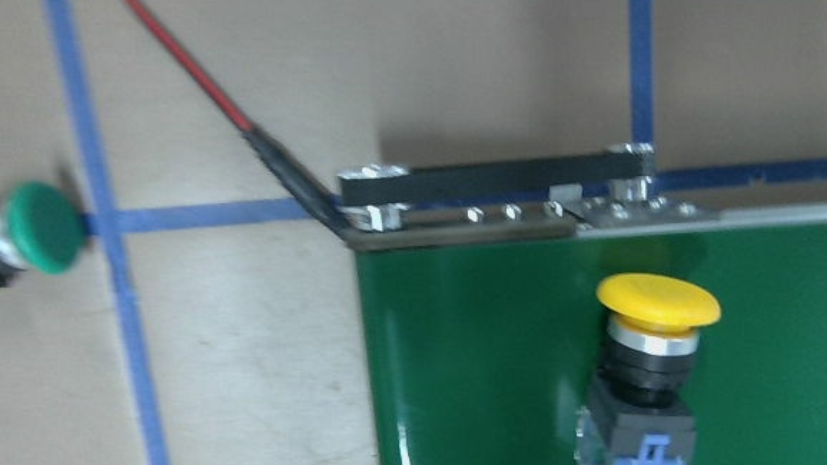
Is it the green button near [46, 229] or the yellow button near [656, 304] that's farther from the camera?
green button

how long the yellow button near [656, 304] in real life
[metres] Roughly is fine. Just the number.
0.04

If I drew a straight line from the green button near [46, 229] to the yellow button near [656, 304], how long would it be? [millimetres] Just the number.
238

